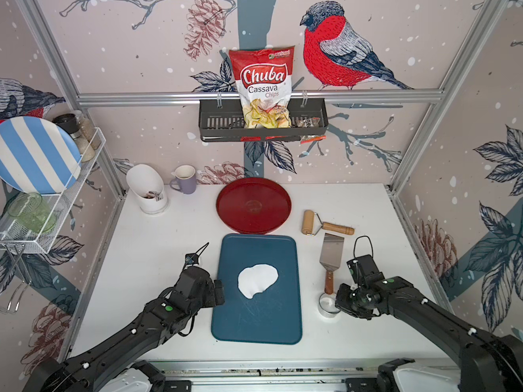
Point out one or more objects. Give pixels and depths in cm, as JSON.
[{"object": "spice jar dark lid", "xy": [70, 123], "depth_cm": 80.2}, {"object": "purple mug", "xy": [184, 180], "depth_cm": 116.4}, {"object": "green glass cup", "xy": [30, 209], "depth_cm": 71.9}, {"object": "spice jar silver lid", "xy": [87, 129], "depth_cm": 86.9}, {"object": "white cutlery holder", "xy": [146, 181], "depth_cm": 109.9}, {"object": "blue striped plate", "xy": [33, 155], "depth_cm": 74.1}]
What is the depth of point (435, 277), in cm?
102.1
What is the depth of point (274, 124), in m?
0.881
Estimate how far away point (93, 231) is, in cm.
114.4
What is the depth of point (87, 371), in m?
0.442
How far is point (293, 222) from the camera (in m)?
1.124
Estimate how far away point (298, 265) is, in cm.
99.5
